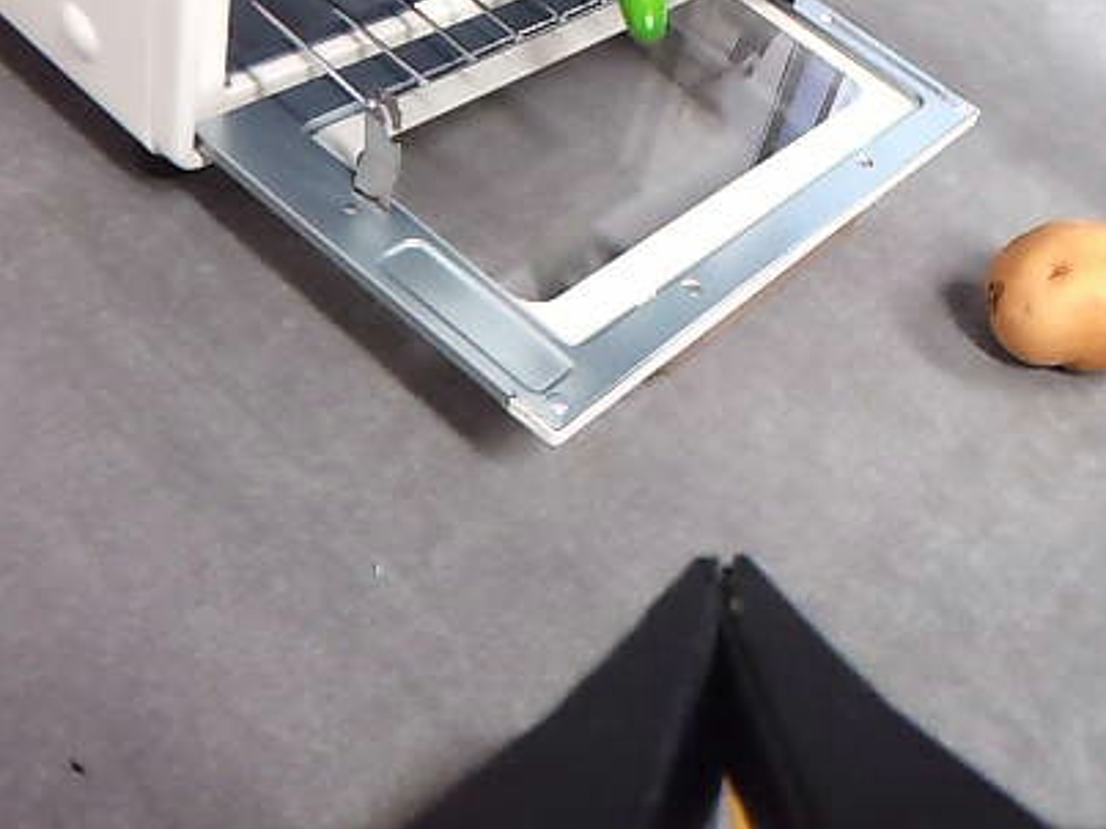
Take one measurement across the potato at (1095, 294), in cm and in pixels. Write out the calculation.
Real size ≈ 6.0 cm
Endpoints: (1095, 223), (1095, 369)
Apparent size = 369 − 223 = 146 px
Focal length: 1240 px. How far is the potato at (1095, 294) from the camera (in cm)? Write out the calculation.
Depth = focal length × real size ÷ apparent size = 1240 × 6.0 ÷ 146 = 51.0 cm
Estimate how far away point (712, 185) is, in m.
0.541
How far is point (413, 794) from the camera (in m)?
0.335
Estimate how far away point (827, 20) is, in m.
0.573
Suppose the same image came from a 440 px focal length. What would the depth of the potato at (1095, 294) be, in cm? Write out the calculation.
Depth = focal length × real size ÷ apparent size = 440 × 6.0 ÷ 146 = 18.1 cm
